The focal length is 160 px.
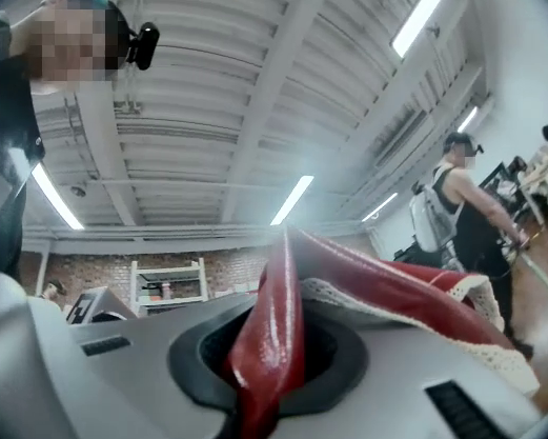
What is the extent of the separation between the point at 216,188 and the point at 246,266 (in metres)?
1.64

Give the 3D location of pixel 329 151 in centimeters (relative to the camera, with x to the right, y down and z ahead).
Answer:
(95.1, -116.1, 251.2)

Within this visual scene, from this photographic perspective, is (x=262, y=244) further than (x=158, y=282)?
Yes

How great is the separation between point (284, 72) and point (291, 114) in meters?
0.68

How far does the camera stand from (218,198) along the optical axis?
2570 mm

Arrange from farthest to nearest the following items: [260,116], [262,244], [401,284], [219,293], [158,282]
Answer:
[262,244] → [219,293] → [158,282] → [260,116] → [401,284]

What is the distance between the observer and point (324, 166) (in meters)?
2.82

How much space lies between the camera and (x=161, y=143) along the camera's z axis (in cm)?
146.5

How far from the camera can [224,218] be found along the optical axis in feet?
9.13

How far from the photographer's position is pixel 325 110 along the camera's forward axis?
1.82 metres

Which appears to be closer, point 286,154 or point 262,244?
point 286,154

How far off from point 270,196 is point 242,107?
167.3 cm

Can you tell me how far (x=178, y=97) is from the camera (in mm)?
1154

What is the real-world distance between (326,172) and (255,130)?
1.79 m

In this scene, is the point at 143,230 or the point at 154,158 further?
the point at 143,230

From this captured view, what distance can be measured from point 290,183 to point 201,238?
1.97m

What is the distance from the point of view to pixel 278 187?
109.13 inches

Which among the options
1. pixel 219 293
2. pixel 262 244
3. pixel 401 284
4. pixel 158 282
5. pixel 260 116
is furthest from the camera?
pixel 262 244

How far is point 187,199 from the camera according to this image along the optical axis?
2.33 metres

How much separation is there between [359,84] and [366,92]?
197mm

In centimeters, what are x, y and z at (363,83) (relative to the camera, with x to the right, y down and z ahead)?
(118.7, -177.9, 155.3)

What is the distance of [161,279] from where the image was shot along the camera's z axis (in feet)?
6.52

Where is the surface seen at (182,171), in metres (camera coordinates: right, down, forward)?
(-1.207, -0.639, 1.881)
